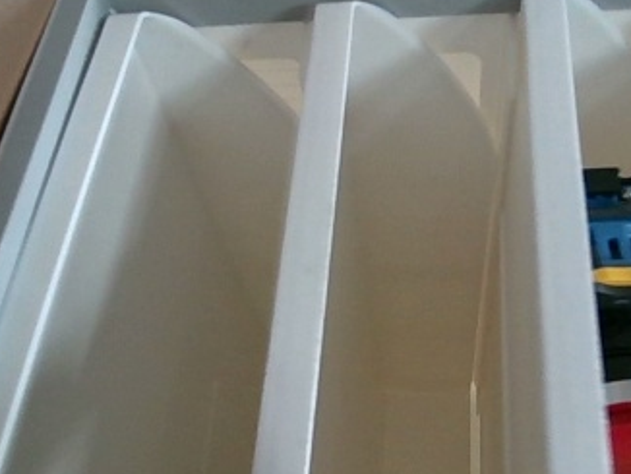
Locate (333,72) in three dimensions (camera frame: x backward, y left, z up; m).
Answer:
(-0.216, -0.005, 0.047)

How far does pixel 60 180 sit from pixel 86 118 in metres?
0.02

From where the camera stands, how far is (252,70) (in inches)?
10.26

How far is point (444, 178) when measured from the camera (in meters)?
0.27

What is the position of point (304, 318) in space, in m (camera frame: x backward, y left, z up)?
(-0.170, 0.002, -0.019)

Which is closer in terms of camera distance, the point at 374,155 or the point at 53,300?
the point at 53,300

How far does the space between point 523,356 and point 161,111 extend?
0.14 metres

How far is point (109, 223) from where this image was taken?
211mm

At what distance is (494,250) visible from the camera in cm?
28.3

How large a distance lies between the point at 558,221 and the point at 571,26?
0.08m

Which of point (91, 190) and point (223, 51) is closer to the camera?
point (91, 190)

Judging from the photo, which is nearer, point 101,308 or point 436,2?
point 101,308

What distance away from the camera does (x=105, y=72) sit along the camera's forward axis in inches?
8.80

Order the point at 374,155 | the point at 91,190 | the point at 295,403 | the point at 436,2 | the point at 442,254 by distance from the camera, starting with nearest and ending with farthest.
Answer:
the point at 295,403 < the point at 91,190 < the point at 436,2 < the point at 374,155 < the point at 442,254

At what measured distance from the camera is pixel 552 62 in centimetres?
20.9

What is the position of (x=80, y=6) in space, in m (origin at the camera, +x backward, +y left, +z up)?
(-0.232, 0.072, 0.071)

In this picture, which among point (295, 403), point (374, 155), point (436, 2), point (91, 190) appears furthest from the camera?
point (374, 155)

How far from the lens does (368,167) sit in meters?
0.26

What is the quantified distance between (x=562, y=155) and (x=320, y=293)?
0.235ft

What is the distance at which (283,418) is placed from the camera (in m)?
0.16

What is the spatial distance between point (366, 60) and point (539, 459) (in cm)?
13.6

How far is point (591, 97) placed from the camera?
247mm

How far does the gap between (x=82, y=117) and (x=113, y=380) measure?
7.5cm
